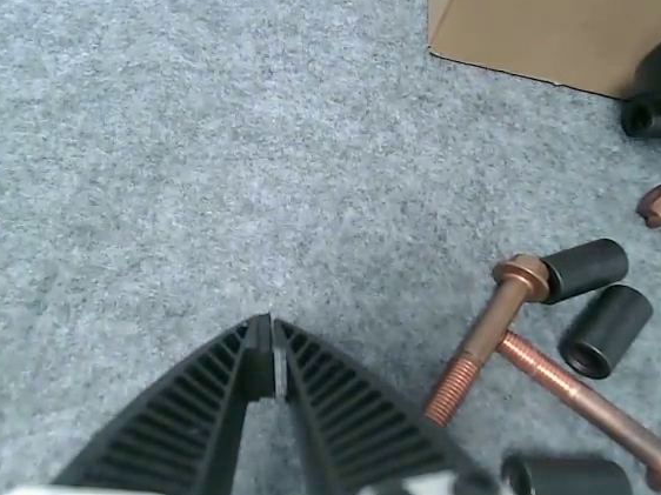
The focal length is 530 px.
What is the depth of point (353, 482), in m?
0.08
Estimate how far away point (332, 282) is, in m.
0.20
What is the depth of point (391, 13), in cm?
26.8
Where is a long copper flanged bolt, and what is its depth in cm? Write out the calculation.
Location: (521, 278)
Edge pixels: (426, 403), (539, 259)
Apparent span = sqrt((539 - 426)^2 + (403 - 259)^2) = 183 px
Physical span: about 6.8 cm
Distance from the camera = focal length * physical span / apparent span = 530 * 6.8 / 183 = 19.7 cm
